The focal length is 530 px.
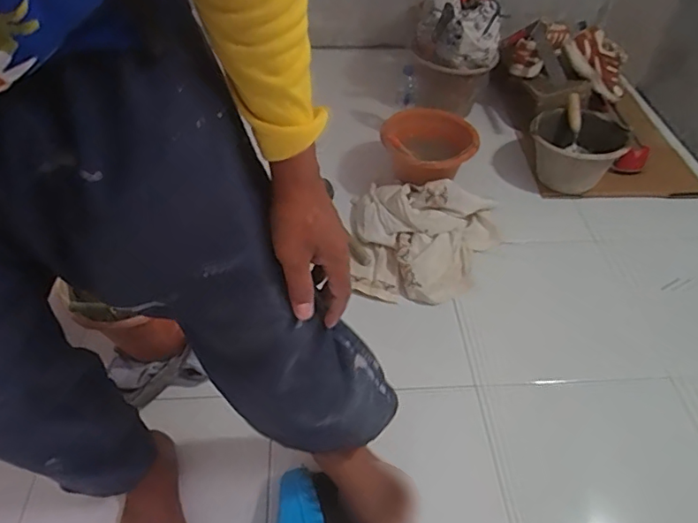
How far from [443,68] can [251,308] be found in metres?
1.409

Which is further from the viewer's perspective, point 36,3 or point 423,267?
point 423,267

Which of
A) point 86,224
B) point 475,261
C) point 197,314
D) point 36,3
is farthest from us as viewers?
point 475,261

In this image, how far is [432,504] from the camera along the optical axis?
0.987 metres

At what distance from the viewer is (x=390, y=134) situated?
1455 millimetres

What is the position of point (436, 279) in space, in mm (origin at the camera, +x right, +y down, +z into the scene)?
(203, 42, 1234)

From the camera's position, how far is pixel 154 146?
1.374 feet

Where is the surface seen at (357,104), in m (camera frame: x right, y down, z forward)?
(0.030, -0.558, 1.884)

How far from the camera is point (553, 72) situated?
161.3cm

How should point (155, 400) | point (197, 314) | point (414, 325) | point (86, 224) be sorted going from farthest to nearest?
point (414, 325), point (155, 400), point (197, 314), point (86, 224)

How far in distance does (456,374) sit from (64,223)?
85.8cm

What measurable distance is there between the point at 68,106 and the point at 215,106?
0.364 feet

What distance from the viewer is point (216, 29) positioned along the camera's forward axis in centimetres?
40.7

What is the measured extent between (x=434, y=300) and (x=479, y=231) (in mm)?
289

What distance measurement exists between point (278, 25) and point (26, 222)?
0.268 meters

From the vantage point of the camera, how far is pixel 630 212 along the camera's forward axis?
1554 mm

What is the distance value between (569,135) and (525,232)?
373 mm

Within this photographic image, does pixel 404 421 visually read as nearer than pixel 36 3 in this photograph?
No

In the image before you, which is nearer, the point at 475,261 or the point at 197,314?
the point at 197,314

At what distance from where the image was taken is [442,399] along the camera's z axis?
1.102 metres

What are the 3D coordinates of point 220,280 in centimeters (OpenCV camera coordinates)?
(-11.6, 1.7, 47.8)

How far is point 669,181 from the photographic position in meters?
1.556

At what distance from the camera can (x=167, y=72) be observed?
0.402 metres
